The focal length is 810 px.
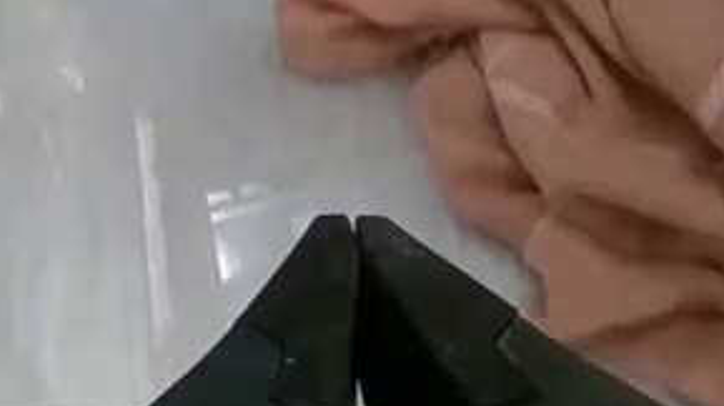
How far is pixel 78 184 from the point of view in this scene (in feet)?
1.020

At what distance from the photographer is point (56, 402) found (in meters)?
0.239

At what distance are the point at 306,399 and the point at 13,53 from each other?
381mm

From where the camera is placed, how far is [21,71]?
37.8 cm

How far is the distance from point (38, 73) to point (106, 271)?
0.481 feet

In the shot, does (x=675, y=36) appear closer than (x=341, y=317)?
No

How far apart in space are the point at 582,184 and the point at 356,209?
0.091 m

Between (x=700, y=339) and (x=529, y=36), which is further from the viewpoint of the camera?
(x=529, y=36)

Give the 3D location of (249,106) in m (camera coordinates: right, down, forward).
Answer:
(-0.047, -0.040, 0.334)

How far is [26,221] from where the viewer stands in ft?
0.979

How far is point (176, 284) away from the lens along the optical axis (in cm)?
26.8

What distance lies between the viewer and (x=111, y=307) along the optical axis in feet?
0.867

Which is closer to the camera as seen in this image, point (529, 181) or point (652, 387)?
point (652, 387)

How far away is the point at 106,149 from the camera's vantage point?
32.5cm

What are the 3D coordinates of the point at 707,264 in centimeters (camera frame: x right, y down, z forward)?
(8.5, 1.5, 21.4)

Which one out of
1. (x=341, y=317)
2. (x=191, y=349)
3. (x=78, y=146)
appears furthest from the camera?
(x=78, y=146)

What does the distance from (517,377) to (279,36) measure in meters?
0.298

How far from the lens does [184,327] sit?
0.836 feet

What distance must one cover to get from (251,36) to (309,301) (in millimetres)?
312

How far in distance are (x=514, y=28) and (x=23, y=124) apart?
0.213 m

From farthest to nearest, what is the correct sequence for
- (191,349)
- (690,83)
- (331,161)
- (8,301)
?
(331,161), (8,301), (191,349), (690,83)

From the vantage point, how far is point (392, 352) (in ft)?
0.279

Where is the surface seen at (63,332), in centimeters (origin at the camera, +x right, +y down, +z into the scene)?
(-9.6, 4.1, 25.8)
